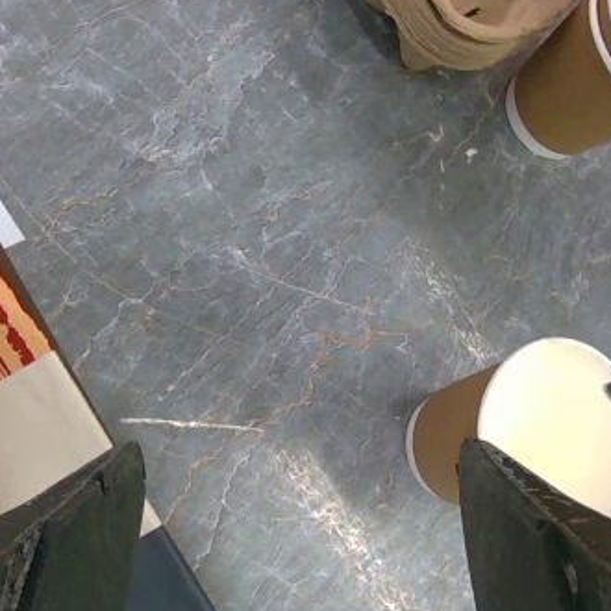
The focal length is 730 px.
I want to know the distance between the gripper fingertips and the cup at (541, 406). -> My estimate: 19.1 centimeters.
